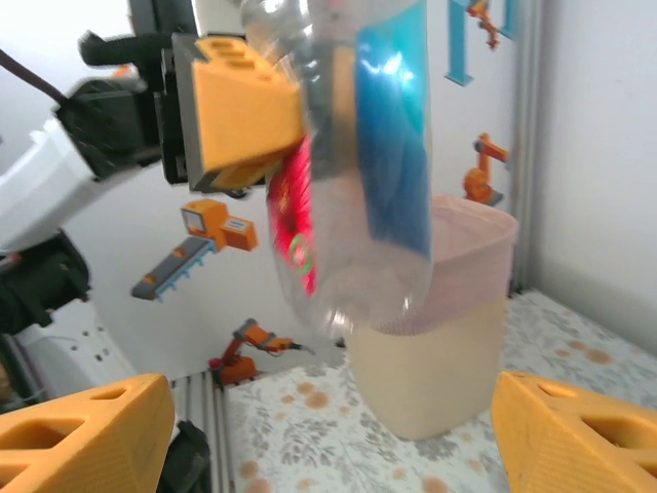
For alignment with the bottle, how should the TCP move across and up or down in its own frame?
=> right: 0.2 inches / up: 1.2 inches
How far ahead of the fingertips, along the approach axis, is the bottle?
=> ~2.0 inches
